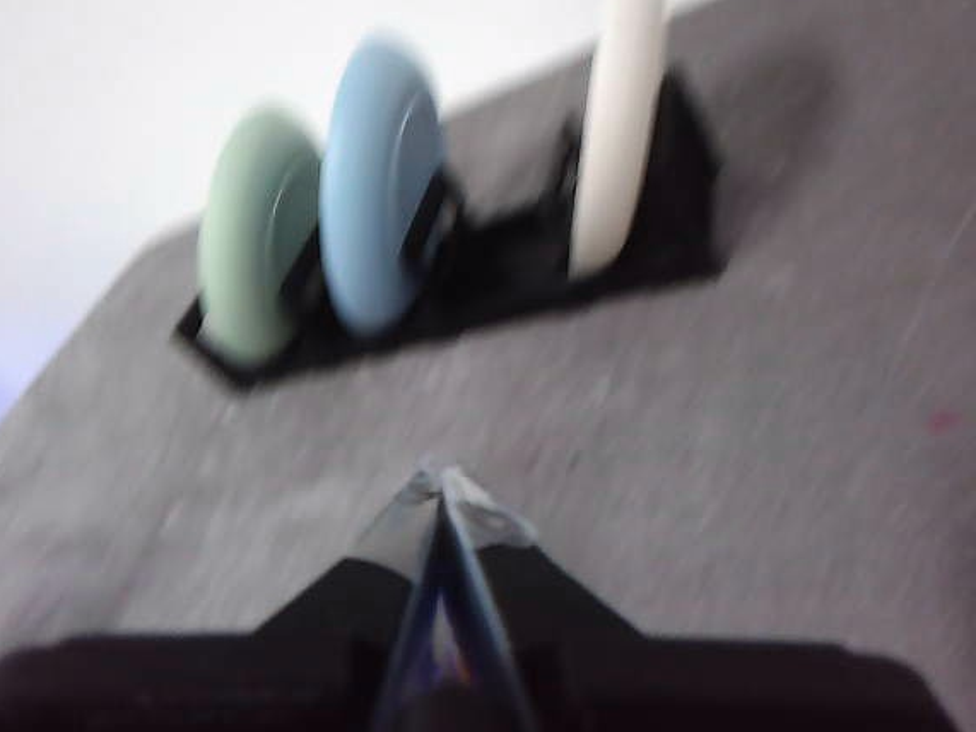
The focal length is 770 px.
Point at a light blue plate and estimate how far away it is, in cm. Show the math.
Location: (385, 144)
Endpoints: (358, 333), (398, 49)
Size in the image = sqrt((398 - 358)^2 + (333 - 49)^2) = 287 px
True size ≈ 18.1 cm
Depth = focal length * true size / size in the image = 770 * 18.1 / 287 = 48.6 cm
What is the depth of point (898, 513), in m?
0.29
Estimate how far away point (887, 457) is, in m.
0.31
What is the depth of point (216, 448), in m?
0.60
